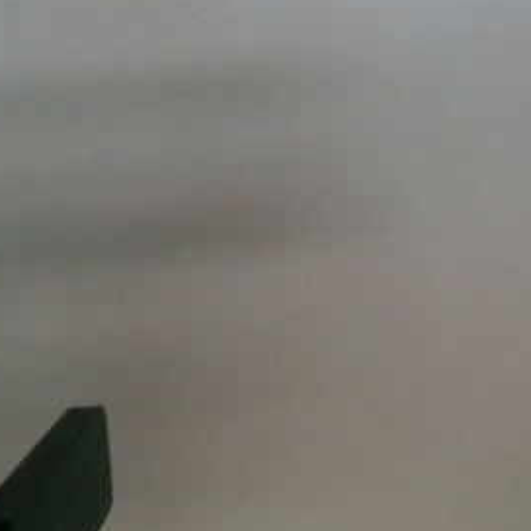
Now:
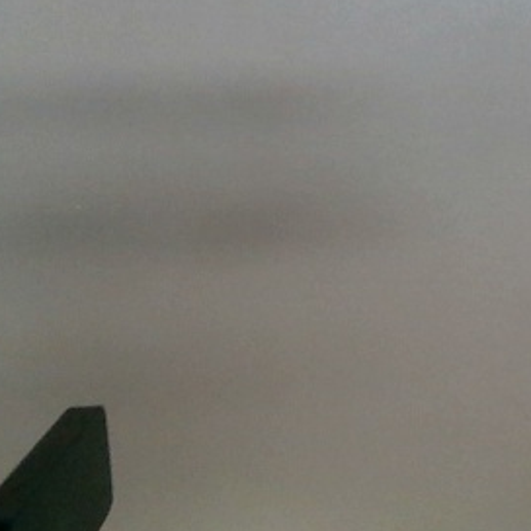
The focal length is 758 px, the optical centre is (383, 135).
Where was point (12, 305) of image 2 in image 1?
[58, 380]
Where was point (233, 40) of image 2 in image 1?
[276, 84]
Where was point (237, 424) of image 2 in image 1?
[304, 485]
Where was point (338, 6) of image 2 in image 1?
[387, 40]
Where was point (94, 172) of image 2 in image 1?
[136, 235]
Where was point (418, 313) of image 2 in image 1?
[489, 356]
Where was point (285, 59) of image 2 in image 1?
[333, 100]
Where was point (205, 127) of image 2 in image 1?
[252, 179]
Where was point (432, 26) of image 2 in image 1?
[487, 54]
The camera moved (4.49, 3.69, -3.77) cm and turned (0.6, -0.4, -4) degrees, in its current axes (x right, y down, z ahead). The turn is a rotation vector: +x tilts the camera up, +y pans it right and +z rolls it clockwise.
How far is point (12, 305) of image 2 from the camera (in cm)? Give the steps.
In image 1: (58, 380)
Lens distortion: small
Without the rotation = (58, 380) rotated by (-0.6, 0.4, 4) degrees = (47, 365)
Shift in y = 365 - 305 = 60 px
Pixels from centre = 365 - 135 = 230 px
Depth = (focal length · move down - pixels from centre · move ahead) / shift = (758 · 3.69 - 230 · (-3.77)) / 60 = (2797.02 - (-867.1)) / 60 = 3664.12 / 60 = 61.1 cm
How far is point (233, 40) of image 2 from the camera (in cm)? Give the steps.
In image 1: (276, 84)
Lens distortion: small
Without the rotation = (276, 84) rotated by (-0.6, 0.4, 4) degrees = (285, 85)
Shift in x = 285 - 233 = 52 px
Pixels from centre = 285 - 383 = -98 px
Depth = (focal length · move right - pixels from centre · move ahead) / shift = (758 · 4.49 - (-98) · (-3.77)) / 52 = (3403.42 - 369.46) / 52 = 3033.96 / 52 = 58.3 cm
